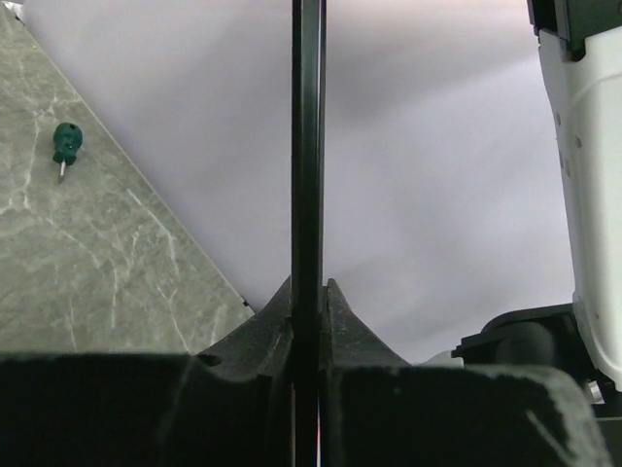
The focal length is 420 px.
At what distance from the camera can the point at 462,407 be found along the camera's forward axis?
0.033m

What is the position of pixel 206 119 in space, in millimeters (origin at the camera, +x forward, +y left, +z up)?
(651, 159, 175)

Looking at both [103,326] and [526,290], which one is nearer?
[103,326]

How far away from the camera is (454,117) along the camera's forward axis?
0.487 meters

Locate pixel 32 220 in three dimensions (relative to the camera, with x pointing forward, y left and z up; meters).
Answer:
(0.479, 0.309, 0.014)

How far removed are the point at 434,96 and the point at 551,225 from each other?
20.3cm

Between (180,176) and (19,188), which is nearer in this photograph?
(19,188)

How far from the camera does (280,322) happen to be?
0.103m

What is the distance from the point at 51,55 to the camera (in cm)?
63.8

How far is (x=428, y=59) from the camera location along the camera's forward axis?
0.482 metres

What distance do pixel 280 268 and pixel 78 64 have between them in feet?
1.457

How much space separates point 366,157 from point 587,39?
40.2 centimetres

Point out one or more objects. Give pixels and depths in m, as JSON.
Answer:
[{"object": "green screwdriver", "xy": [65, 144], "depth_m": 0.548}, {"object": "shaft", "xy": [308, 147], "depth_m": 0.090}]

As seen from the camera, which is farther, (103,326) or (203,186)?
(203,186)

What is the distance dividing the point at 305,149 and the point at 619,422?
0.692 ft

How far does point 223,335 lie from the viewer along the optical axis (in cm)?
55.5

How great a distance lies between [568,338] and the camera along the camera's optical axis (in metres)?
0.239

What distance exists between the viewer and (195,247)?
1.997 feet
